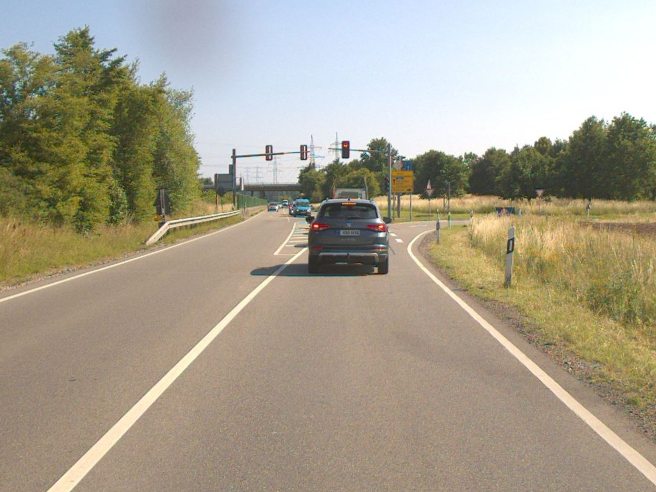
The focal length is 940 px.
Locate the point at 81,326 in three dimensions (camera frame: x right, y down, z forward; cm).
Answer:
(-303, 93, 1175)

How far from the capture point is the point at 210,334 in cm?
1094

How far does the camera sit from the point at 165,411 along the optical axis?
706cm

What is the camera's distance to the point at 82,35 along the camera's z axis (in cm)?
3566

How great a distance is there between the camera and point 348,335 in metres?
11.0

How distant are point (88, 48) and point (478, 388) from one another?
102 ft

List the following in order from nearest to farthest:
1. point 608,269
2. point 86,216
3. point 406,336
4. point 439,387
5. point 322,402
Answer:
point 322,402 < point 439,387 < point 406,336 < point 608,269 < point 86,216

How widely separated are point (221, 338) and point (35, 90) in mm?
24277

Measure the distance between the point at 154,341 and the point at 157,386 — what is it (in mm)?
2604

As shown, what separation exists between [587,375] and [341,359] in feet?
7.65

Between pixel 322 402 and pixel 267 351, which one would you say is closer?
pixel 322 402

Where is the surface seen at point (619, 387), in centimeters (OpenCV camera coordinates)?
(247, 114, 796)

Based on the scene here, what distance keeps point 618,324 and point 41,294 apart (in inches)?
365

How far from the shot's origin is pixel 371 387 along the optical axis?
25.9ft

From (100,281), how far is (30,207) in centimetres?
1328

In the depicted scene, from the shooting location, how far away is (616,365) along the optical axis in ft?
29.1

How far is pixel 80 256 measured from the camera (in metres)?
25.0

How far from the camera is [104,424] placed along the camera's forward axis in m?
6.58

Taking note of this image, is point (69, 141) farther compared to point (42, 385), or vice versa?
point (69, 141)

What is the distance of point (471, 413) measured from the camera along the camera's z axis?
7.00 m

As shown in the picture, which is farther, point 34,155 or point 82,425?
point 34,155

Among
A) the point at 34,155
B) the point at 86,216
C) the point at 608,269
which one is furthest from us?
the point at 86,216

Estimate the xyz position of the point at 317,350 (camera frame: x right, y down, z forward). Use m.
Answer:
(-0.10, 1.03, 9.85)
